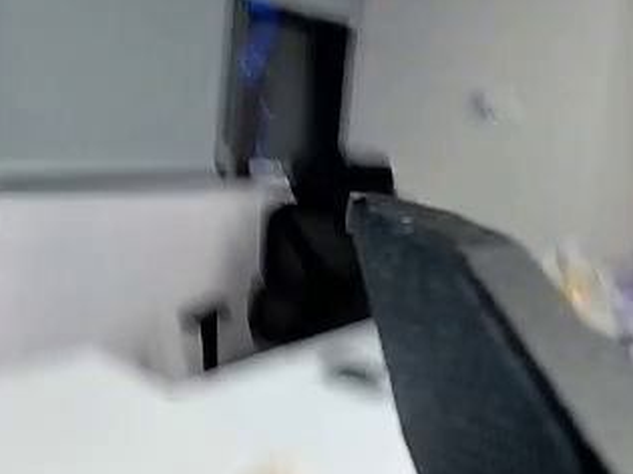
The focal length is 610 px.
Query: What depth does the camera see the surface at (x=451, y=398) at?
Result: 0.076 m
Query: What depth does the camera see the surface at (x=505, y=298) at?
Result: 0.071 m
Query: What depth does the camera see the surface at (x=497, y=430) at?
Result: 0.068 m
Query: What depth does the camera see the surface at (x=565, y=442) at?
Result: 0.059 m
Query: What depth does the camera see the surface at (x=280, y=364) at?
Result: 0.917 m
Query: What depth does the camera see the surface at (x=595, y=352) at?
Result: 0.067 m
